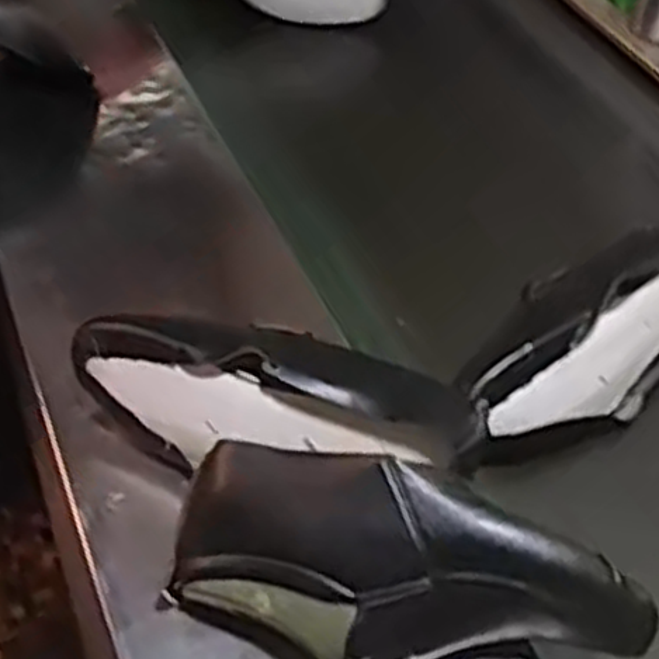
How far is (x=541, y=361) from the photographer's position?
707 mm

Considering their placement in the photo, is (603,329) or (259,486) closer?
(259,486)

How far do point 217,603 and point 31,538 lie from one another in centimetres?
104.8

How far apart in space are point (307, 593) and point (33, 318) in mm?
553

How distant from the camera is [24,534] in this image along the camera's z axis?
155.3cm

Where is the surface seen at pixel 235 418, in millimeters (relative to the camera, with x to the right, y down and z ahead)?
(-61, 57, 656)

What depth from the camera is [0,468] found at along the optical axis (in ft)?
5.136

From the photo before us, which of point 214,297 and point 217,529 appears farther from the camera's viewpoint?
point 214,297

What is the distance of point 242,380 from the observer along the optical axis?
64.2 cm

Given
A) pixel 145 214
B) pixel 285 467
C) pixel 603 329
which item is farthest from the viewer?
pixel 145 214

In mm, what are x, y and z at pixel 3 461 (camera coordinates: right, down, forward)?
(-503, 203, 1567)

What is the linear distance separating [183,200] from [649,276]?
1.456ft

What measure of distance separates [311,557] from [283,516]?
30mm

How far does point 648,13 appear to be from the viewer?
3.682 ft

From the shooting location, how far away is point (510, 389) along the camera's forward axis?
70.1 centimetres

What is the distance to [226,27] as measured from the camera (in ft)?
3.886

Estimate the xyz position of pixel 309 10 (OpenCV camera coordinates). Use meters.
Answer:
(-0.023, -0.373, 1.172)

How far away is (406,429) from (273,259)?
1.495 feet

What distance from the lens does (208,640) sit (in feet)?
1.970

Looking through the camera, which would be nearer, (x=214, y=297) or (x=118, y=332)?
(x=118, y=332)

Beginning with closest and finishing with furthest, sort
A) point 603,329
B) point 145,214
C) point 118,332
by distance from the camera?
point 118,332, point 603,329, point 145,214

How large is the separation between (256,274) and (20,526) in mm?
747

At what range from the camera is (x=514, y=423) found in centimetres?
70.5
